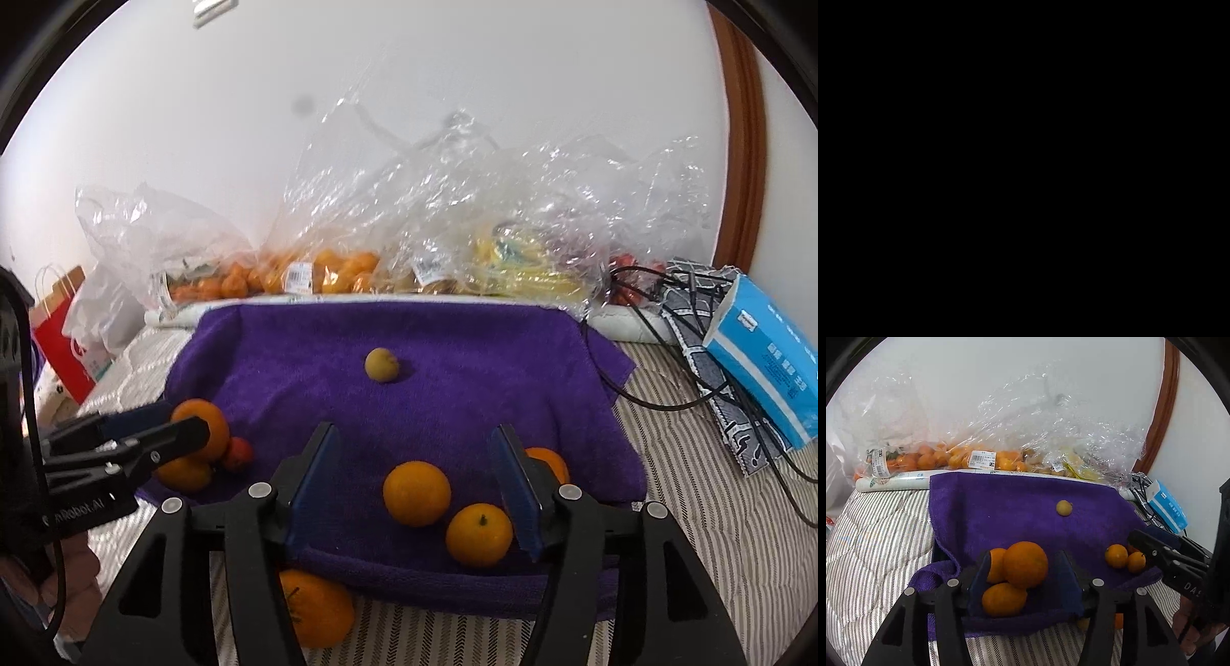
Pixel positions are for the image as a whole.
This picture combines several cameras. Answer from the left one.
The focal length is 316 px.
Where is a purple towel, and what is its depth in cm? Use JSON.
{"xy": [460, 369], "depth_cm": 24.0}
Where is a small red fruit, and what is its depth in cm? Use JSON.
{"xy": [238, 454], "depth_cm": 17.3}
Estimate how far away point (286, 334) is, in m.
0.283
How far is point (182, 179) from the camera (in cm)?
36.6
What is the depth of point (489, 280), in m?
0.268
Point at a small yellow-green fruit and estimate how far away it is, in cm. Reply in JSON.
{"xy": [382, 365], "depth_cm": 23.2}
